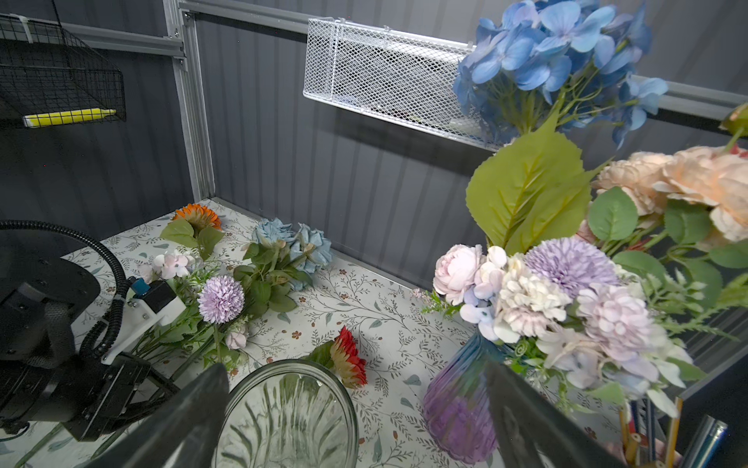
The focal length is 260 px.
Q: If your gaze crosses the photo side to side and lands on the lilac pompom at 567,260 later than the lilac flower at 222,296, which edge is it heading toward, left or right?
A: Right
Q: Which one, the lilac flower at 222,296 or the lilac pompom, is not the rightmost of the two?
A: The lilac flower
